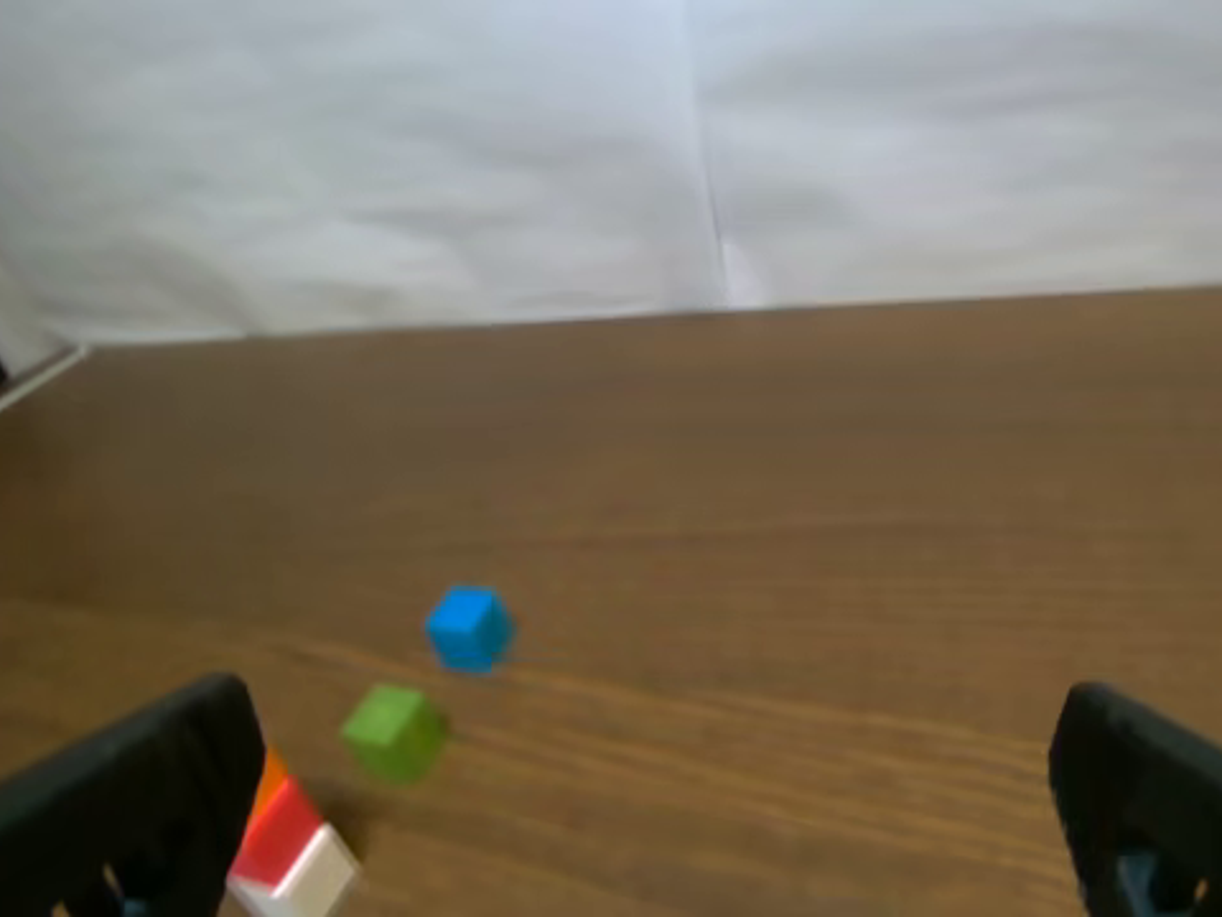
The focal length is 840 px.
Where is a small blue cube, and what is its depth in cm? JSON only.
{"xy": [469, 625], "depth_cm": 37.6}
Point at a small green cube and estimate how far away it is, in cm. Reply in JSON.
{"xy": [395, 724], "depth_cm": 33.4}
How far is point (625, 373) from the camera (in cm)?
61.9
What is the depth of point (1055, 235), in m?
0.559
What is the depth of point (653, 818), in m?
0.301
